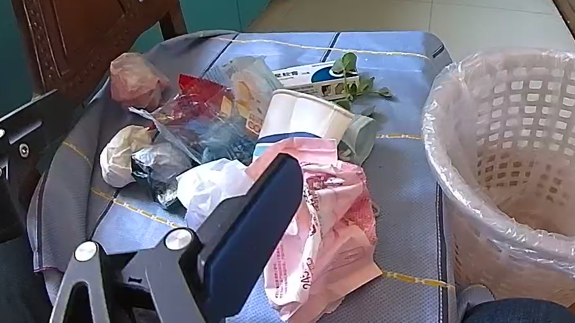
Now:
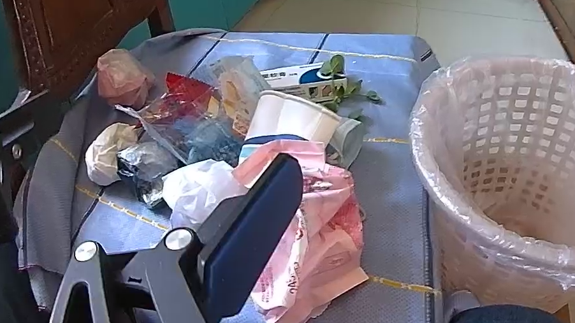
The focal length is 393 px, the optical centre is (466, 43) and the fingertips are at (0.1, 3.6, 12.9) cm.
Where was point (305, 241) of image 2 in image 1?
[318, 237]
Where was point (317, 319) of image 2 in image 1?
[331, 314]
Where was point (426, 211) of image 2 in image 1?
[440, 206]
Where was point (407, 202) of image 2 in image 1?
[421, 197]
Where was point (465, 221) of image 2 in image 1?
[478, 215]
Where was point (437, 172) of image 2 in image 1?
[450, 167]
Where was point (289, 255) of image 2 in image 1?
[302, 251]
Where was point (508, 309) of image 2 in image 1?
[522, 303]
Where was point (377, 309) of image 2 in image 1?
[389, 303]
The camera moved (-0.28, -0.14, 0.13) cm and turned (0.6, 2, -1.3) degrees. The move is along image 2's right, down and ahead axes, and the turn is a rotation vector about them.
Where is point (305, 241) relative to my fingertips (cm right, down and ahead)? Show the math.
Match in image 1: (318, 237)
Lens distortion: too large to triangulate
Depth by eye ≈ 19.2 cm
Right of the camera ≈ -9.3 cm
Down from the camera ≈ 11.4 cm
From the fingertips = (right, down, depth) − fingertips = (-9.3, 11.4, 19.2) − (0.1, 3.6, 12.9) = (-9.4, 7.8, 6.3) cm
Would the fingertips close on that exact spot? no
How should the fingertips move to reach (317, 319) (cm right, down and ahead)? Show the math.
Match in image 1: (331, 314)
Lens distortion: too large to triangulate
Depth by eye ≈ 20.4 cm
Right of the camera ≈ -10.2 cm
Down from the camera ≈ 18.8 cm
From the fingertips = (right, down, depth) − fingertips = (-10.2, 18.8, 20.4) − (0.1, 3.6, 12.9) = (-10.3, 15.2, 7.5) cm
Would the fingertips close on that exact spot? no
